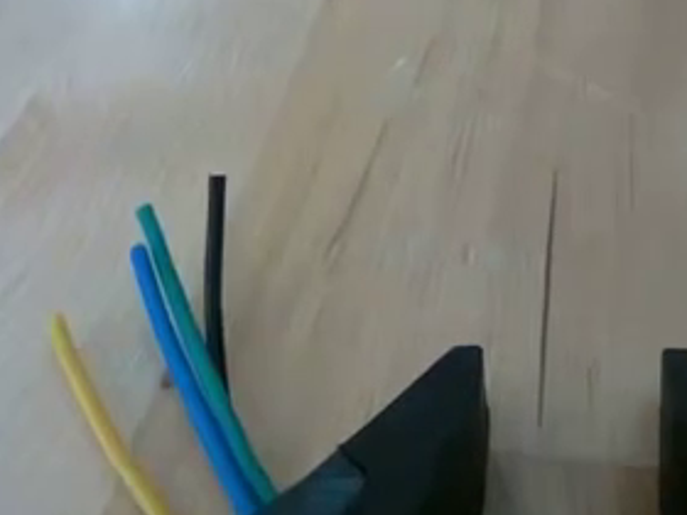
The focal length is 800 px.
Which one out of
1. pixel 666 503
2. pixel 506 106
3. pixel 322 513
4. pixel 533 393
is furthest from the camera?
pixel 506 106

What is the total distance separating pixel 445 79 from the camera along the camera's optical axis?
157 mm

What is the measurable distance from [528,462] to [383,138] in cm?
6.9

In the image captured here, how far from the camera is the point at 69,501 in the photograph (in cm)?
11.0

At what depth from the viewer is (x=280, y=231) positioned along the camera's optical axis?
0.444ft

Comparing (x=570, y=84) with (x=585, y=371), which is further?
(x=570, y=84)

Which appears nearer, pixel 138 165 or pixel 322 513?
pixel 322 513

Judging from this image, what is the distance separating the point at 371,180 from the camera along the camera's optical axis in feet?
0.464

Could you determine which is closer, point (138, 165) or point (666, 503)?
point (666, 503)

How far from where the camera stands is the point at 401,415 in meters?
0.083

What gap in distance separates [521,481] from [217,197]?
7.2 cm

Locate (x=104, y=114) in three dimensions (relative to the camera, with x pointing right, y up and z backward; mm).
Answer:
(-44, 27, -161)

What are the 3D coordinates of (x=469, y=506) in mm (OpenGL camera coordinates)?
(14, -27, -85)

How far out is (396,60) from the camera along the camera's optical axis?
16.2 centimetres

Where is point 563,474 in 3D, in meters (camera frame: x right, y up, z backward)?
(0.029, -0.029, -0.102)

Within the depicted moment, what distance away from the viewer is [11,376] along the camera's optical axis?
12.2cm

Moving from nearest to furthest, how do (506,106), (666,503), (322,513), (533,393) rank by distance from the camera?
(322,513) → (666,503) → (533,393) → (506,106)

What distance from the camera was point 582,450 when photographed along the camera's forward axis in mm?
103

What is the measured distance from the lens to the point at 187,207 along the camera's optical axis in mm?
143

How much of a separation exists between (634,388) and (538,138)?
0.054m

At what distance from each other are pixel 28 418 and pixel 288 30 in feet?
0.305

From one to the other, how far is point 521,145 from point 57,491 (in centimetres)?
9.1

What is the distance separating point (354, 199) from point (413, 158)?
14 mm
